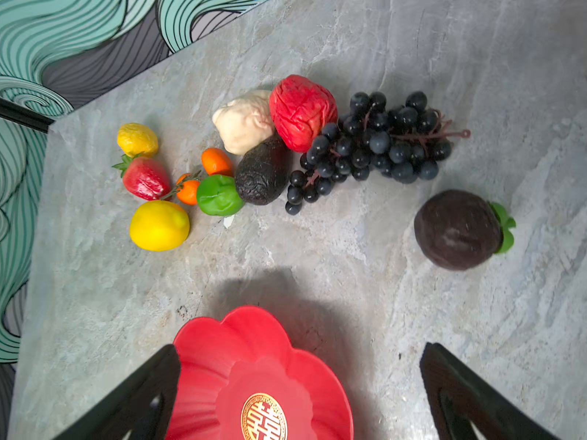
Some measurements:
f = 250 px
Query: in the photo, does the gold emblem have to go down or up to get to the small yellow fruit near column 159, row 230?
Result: up
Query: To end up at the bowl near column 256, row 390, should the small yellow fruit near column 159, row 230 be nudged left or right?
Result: right
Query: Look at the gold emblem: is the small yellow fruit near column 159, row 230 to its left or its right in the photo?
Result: left
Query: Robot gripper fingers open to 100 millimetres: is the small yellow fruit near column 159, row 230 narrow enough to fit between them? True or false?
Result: true
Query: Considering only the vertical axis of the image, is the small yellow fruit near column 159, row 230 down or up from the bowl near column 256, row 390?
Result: up
